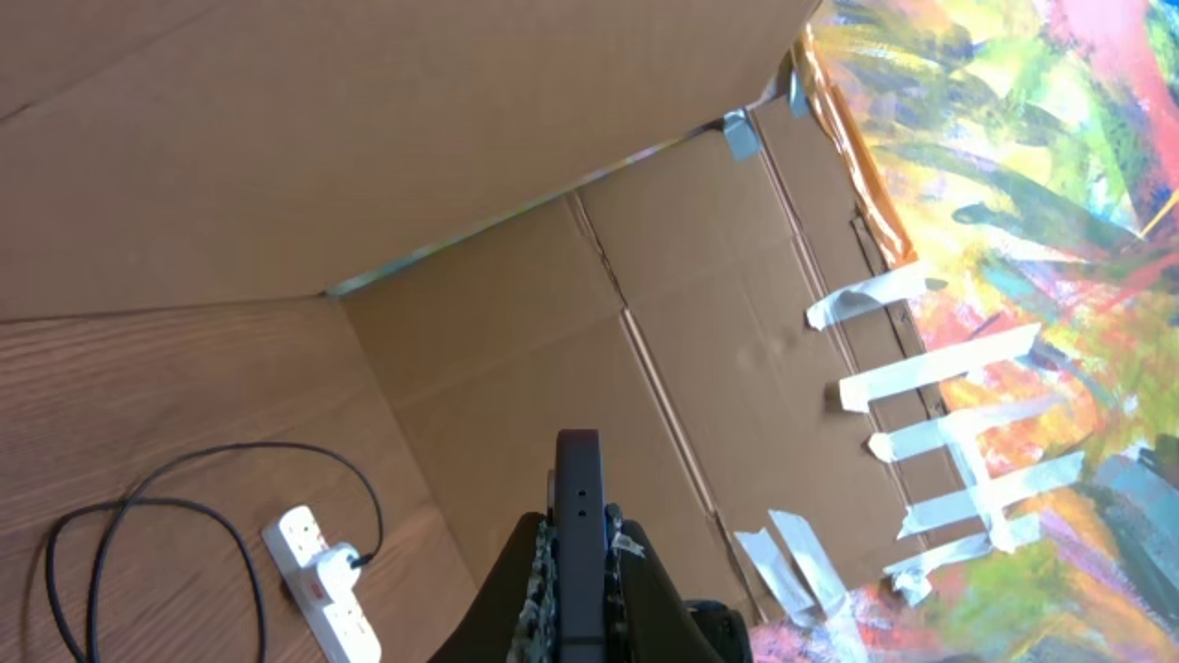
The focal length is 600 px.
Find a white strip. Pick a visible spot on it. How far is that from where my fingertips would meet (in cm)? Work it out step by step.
Where the fingertips would meet: pixel (585, 544), depth ~ 9.5 cm
White strip: pixel (947, 361), depth ~ 96.7 cm
Forward = object depth - fingertip depth = 96.7 - 9.5 = 87.2 cm
Right of the fingertips ~ 58.0 cm
Down from the fingertips ~ 1.4 cm
Distance = sqrt(forward**2 + right**2 + down**2) = sqrt(87.2**2 + 58.0**2 + 1.4**2) = 104.7 cm
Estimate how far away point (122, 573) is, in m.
0.481
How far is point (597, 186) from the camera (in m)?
0.976
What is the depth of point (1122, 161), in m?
0.933
